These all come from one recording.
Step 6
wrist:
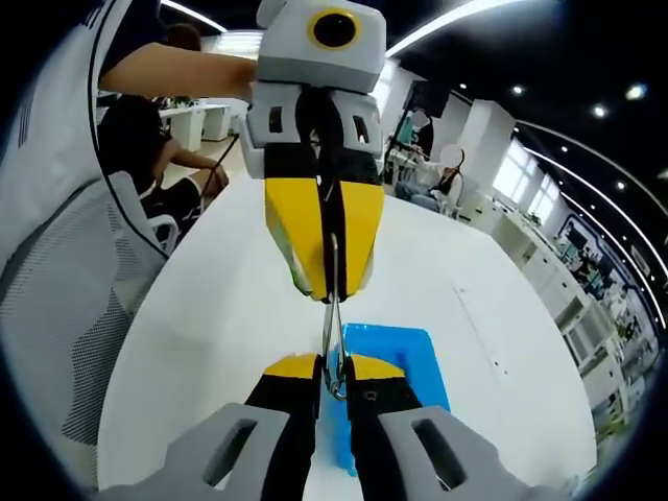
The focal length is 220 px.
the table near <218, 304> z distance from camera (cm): 26
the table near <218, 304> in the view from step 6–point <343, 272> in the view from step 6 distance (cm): 24
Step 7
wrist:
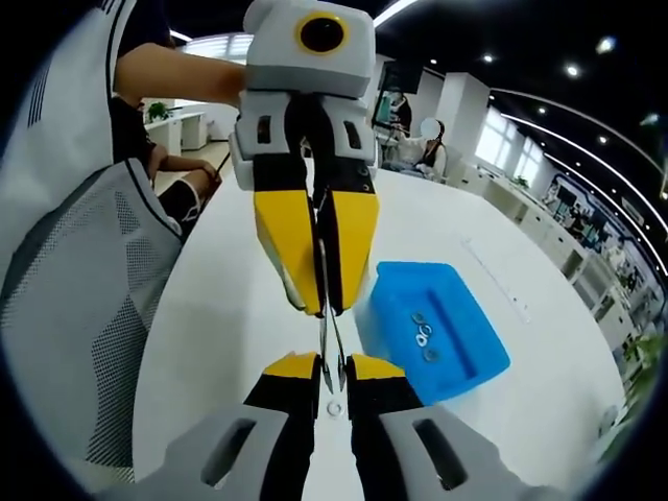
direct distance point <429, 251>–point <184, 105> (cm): 493
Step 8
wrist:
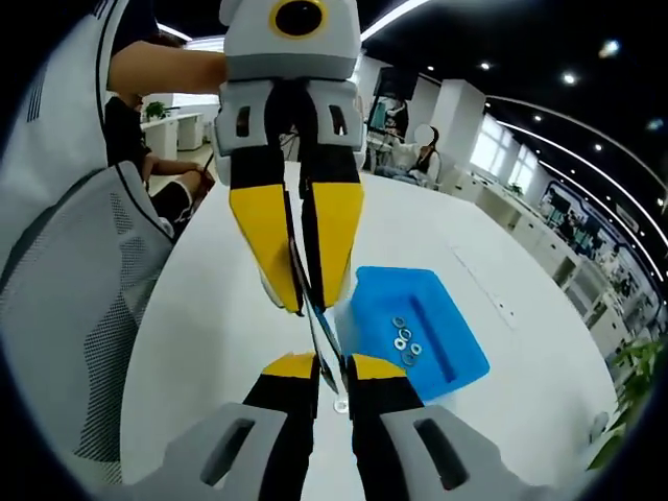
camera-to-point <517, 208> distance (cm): 201
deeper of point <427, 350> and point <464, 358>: point <427, 350>
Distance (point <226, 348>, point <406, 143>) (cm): 241
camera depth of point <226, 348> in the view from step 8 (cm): 19
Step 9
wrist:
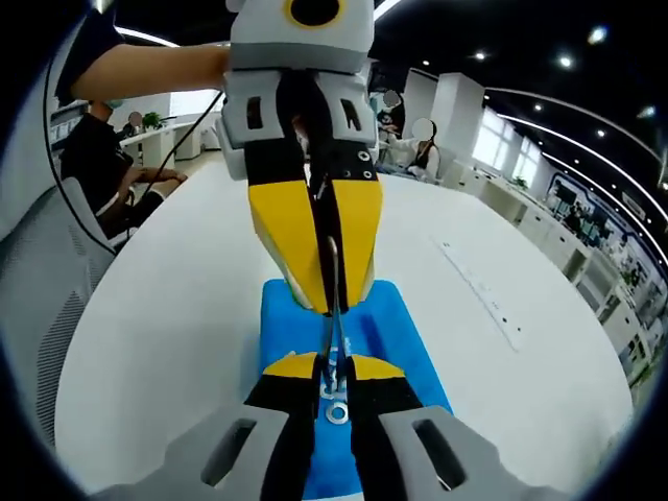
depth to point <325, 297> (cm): 7
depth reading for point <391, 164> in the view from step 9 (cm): 216
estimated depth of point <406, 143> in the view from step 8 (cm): 204
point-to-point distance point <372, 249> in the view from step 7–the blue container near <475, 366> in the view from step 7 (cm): 24
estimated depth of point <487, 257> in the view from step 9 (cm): 42
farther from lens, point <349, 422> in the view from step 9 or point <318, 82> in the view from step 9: point <349, 422> in the view from step 9
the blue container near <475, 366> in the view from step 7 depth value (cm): 20
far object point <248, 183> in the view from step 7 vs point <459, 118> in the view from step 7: point <459, 118> in the view from step 7
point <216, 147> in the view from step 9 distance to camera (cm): 361
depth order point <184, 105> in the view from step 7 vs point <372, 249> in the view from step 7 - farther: point <184, 105> in the view from step 7
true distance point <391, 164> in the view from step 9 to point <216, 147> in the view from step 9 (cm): 354
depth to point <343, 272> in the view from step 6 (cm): 8
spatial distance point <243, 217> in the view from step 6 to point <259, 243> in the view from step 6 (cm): 9
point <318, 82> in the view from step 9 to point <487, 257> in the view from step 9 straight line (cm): 49
